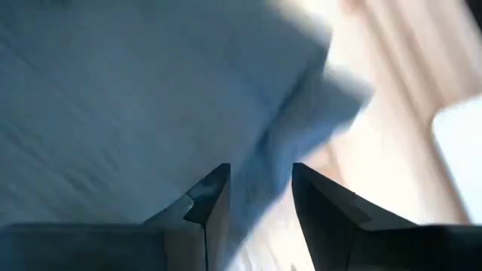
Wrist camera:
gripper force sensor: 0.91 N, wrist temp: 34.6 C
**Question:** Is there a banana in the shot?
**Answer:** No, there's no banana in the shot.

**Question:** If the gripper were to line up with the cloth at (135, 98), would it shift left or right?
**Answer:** left

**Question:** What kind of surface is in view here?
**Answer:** It's a pale, light-toned surface with a slight pinkish tint, though it's blurry.

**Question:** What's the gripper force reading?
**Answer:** The gripper force sensor reads 0.91 N.

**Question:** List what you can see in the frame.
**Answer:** A blue-grey piece of fabric, part of a white object at the right edge, and two black gripper fingers at the bottom.

